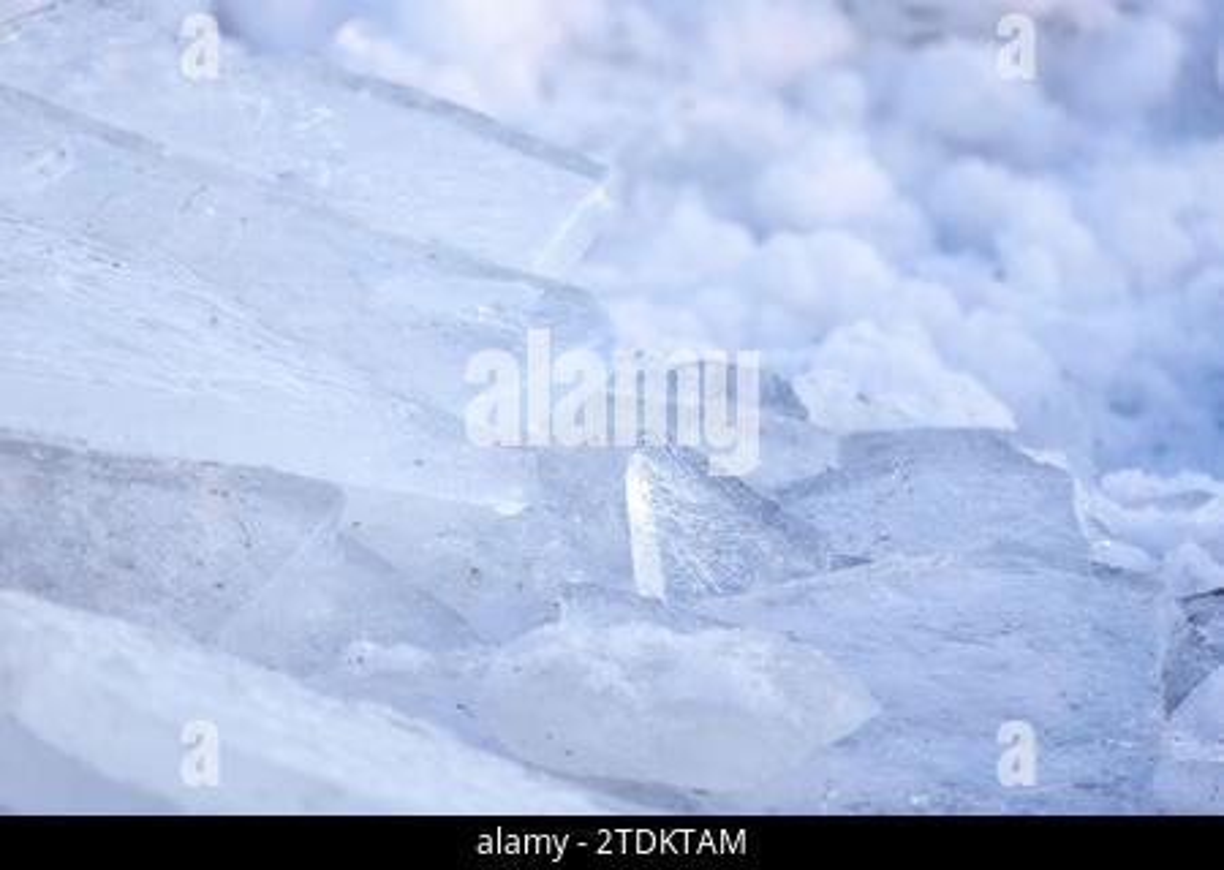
The estimated depth of the broken ice chunk located at (975, 686) from the camera is 4.5 ft.
